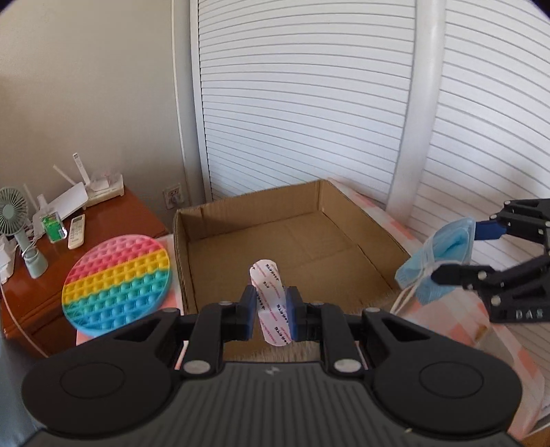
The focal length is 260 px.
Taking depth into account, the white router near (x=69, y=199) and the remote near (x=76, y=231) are 16.5 cm apart.
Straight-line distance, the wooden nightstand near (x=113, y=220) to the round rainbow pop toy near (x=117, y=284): 31.0 cm.
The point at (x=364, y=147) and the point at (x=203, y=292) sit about 42.2 cm from each other.
